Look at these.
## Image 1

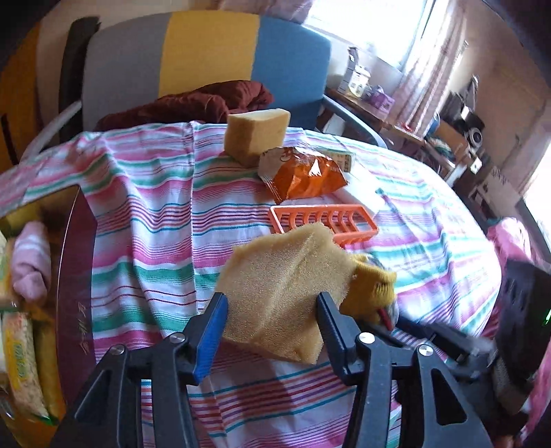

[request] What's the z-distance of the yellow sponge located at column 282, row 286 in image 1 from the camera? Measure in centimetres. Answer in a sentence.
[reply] From the lens, the yellow sponge located at column 282, row 286 in image 1 is about 11.5 cm away.
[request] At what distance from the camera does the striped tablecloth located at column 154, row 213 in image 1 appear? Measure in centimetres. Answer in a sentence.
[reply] The image puts the striped tablecloth located at column 154, row 213 in image 1 at a depth of 19.5 cm.
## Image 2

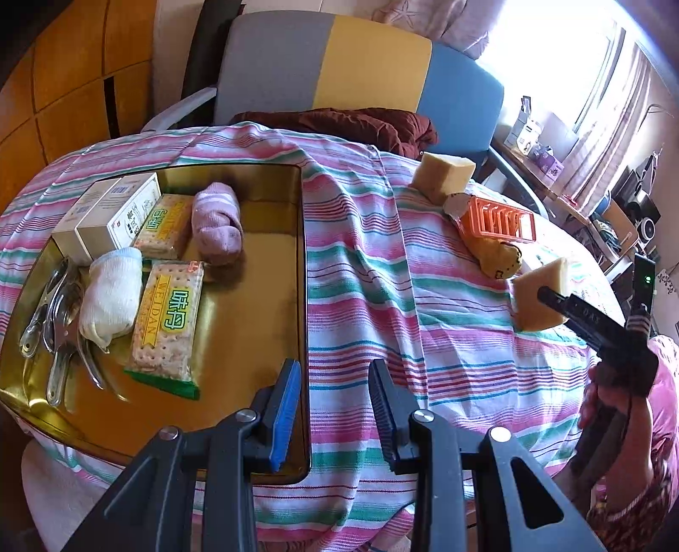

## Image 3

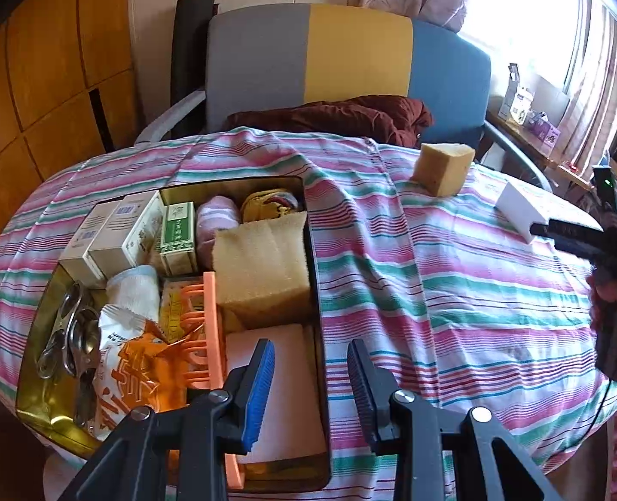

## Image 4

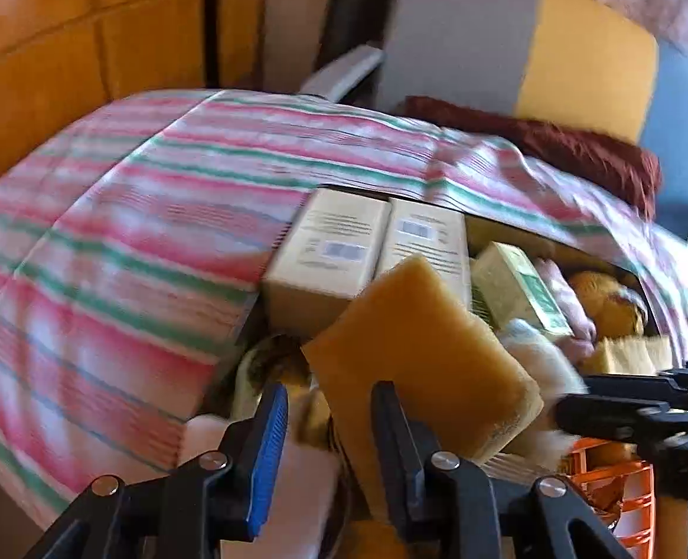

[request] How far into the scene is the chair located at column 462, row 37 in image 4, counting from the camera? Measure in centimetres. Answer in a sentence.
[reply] The camera sees the chair located at column 462, row 37 in image 4 at a depth of 75.1 cm.
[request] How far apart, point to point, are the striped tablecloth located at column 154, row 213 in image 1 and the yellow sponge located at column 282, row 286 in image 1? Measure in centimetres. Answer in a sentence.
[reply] Taking depth into account, the striped tablecloth located at column 154, row 213 in image 1 and the yellow sponge located at column 282, row 286 in image 1 are 15.9 cm apart.
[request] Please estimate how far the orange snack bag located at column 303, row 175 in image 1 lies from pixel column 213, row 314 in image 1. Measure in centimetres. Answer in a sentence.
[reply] Between the orange snack bag located at column 303, row 175 in image 1 and pixel column 213, row 314 in image 1, the distance is 19.1 cm.
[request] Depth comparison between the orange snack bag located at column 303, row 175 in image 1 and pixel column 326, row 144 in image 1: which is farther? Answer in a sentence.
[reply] Out of the orange snack bag located at column 303, row 175 in image 1 and pixel column 326, row 144 in image 1, the one further from the camera is pixel column 326, row 144 in image 1.
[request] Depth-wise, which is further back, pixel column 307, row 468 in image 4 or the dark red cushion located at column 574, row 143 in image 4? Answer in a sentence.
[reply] Of pixel column 307, row 468 in image 4 and the dark red cushion located at column 574, row 143 in image 4, the more distant from the viewpoint is the dark red cushion located at column 574, row 143 in image 4.
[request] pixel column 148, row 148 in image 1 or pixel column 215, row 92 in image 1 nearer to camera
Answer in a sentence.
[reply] Out of pixel column 148, row 148 in image 1 and pixel column 215, row 92 in image 1, closest to the camera is pixel column 148, row 148 in image 1.
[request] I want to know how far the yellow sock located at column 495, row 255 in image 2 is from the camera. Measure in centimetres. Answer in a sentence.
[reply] The image puts the yellow sock located at column 495, row 255 in image 2 at a depth of 28.6 cm.
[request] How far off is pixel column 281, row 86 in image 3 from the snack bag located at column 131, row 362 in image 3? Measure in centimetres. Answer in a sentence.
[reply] The snack bag located at column 131, row 362 in image 3 and pixel column 281, row 86 in image 3 are 97.5 cm apart.
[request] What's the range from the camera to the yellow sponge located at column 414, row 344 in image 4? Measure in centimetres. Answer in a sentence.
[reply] The yellow sponge located at column 414, row 344 in image 4 appears at a camera distance of 11.9 cm.
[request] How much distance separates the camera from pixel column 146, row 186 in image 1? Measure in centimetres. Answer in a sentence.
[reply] Along the camera's viewing axis, pixel column 146, row 186 in image 1 is 21.7 cm out.
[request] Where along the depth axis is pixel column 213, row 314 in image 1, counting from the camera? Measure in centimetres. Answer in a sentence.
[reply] The depth of pixel column 213, row 314 in image 1 is 9.4 cm.
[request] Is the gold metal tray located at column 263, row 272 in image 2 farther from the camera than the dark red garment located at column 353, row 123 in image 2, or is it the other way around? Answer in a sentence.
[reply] Checking the gold metal tray located at column 263, row 272 in image 2 against the dark red garment located at column 353, row 123 in image 2, the farther from the camera turns out to be the dark red garment.
